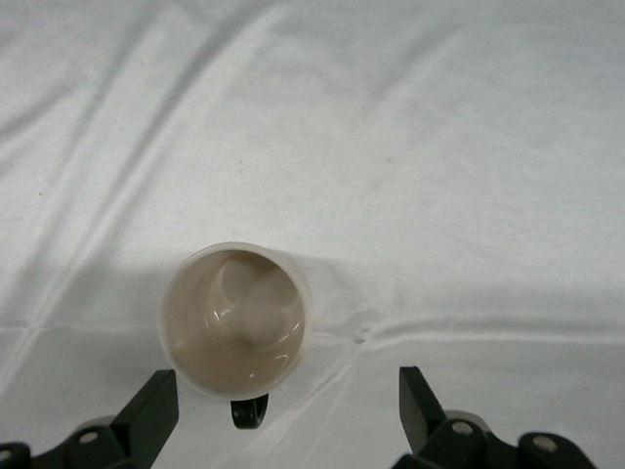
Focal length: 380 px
> Do you need to move left to be aligned with the cloth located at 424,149?
No.
> Do you need to move left to be aligned with the black handle located at 248,412?
Yes.
> Do you need to move left to be aligned with the cup?
Yes.
> What's the along-axis gap between the gripper tips and the cloth?
6.3 inches.
> How far must you still advance to be level with the black handle located at 248,412?
2.7 inches.
> Does the TCP fall short of the cup after 14 inches along its heading?
No.
